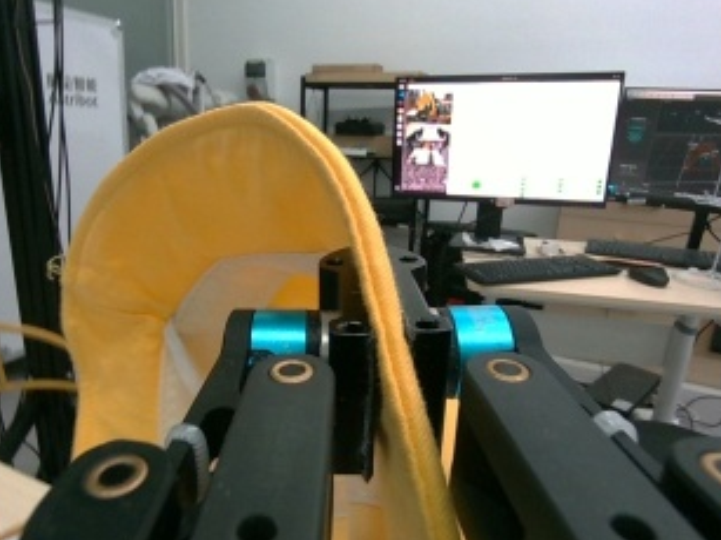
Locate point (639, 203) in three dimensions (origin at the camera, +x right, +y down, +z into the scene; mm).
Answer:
(810, -195, 1563)

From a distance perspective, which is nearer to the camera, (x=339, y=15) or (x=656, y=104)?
(x=656, y=104)

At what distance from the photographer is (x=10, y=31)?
1.023 metres

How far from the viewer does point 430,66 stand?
2895 mm

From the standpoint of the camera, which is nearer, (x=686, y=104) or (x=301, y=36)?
(x=686, y=104)

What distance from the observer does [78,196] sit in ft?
6.570

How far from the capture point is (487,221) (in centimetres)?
166.6

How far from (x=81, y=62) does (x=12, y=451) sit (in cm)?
147.2

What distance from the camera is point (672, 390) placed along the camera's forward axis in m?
1.654

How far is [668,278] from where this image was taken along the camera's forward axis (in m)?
1.342

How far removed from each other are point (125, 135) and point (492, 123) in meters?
1.569

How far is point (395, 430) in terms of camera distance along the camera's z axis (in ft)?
0.260

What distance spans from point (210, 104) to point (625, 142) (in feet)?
7.250

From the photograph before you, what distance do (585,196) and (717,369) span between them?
1.202m

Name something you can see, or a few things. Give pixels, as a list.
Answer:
- brim (205, 214)

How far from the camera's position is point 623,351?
173.6 cm

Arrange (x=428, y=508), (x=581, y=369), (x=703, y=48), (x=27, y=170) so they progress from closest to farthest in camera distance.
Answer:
(x=428, y=508) → (x=27, y=170) → (x=581, y=369) → (x=703, y=48)

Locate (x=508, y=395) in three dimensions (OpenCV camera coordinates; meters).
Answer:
(0.019, 0.016, 0.068)
